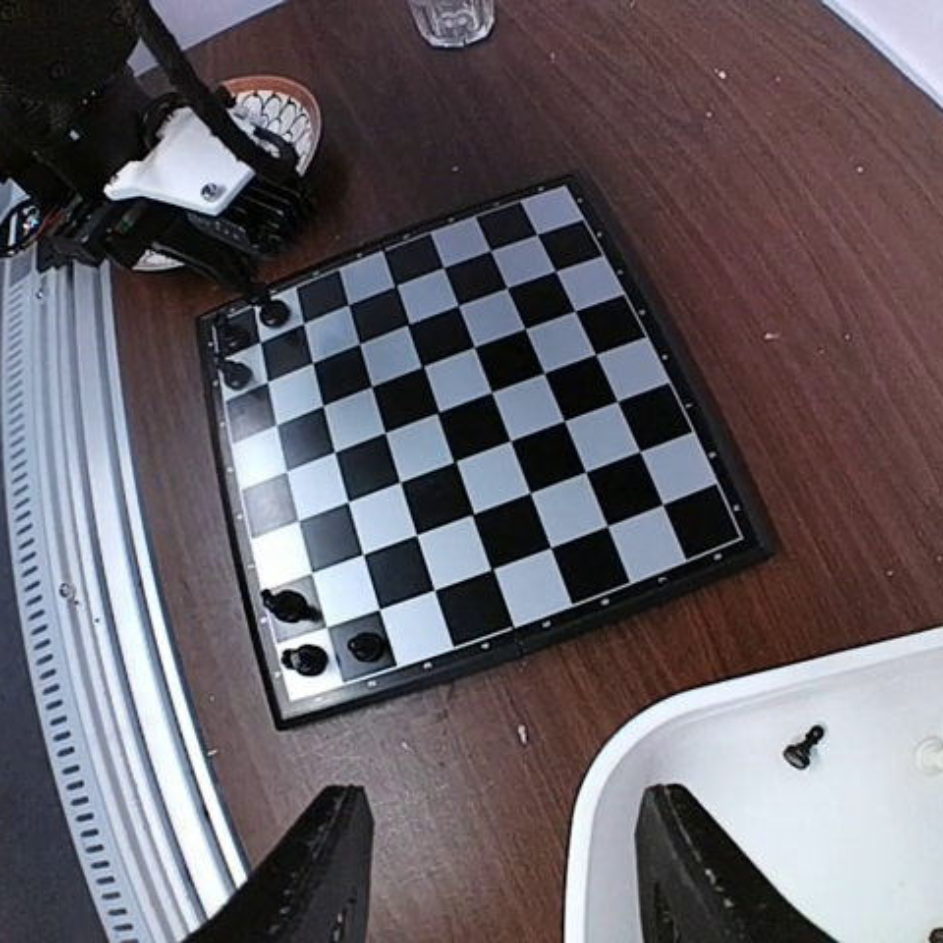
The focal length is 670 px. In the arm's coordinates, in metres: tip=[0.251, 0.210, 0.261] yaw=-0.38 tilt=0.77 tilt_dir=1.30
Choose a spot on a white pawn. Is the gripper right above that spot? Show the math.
White pawn: at (936, 757)
Where the gripper would land: (556, 739)
Gap right in the image ≈ 0.212 m
Gap up in the image ≈ -0.035 m
Image right, in the arm's axes = (cos(yaw), sin(yaw)) = (cos(-0.38), sin(-0.38)) = (0.929, -0.371)
Image up, in the arm's axes = (-sin(yaw), cos(yaw)) = (0.371, 0.929)
Move = gap right × image right + gap up × image up = 0.212 × (0.929, -0.371) + (-0.035) × (0.371, 0.929) = (0.184, -0.111) m
Target = tip + move = (0.251, 0.210) + (0.184, -0.111) = (0.435, 0.099) m
Distance to move = √(0.184² + (-0.111)²) = 0.215 m
Lined up (within 0.02 m)? 0.215 ≥ 0.02, so no
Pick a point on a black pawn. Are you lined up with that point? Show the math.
Black pawn: at (307, 659)
Where the gripper would land: (556, 739)
Gap right in the image ≈ -0.128 m
Gap up in the image ≈ 0.042 m
Image right, in the arm's axes = (cos(yaw), sin(yaw)) = (cos(-0.38), sin(-0.38)) = (0.929, -0.371)
Image up, in the arm's axes = (-sin(yaw), cos(yaw)) = (0.371, 0.929)
Move = gap right × image right + gap up × image up = -0.128 × (0.929, -0.371) + 0.042 × (0.371, 0.929) = (-0.103, 0.087) m
Target = tip + move = (0.251, 0.210) + (-0.103, 0.087) = (0.148, 0.297) m
Distance to move = √((-0.103)² + 0.087²) = 0.135 m
Lined up (within 0.02 m)? 0.135 ≥ 0.02, so no
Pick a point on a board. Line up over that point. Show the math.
Board: at (476, 456)
Where the gripper would land: (556, 739)
Gap right in the image ≈ -0.038 m
Gap up in the image ≈ 0.151 m
Image right, in the arm's axes = (cos(yaw), sin(yaw)) = (cos(-0.38), sin(-0.38)) = (0.929, -0.371)
Image up, in the arm's axes = (-sin(yaw), cos(yaw)) = (0.371, 0.929)
Move = gap right × image right + gap up × image up = -0.038 × (0.929, -0.371) + 0.151 × (0.371, 0.929) = (0.021, 0.154) m
Target = tip + move = (0.251, 0.210) + (0.021, 0.154) = (0.272, 0.364) m
Distance to move = √(0.021² + 0.154²) = 0.155 m
Lined up to begin with (within 0.02 m)? 0.155 ≥ 0.02, so no
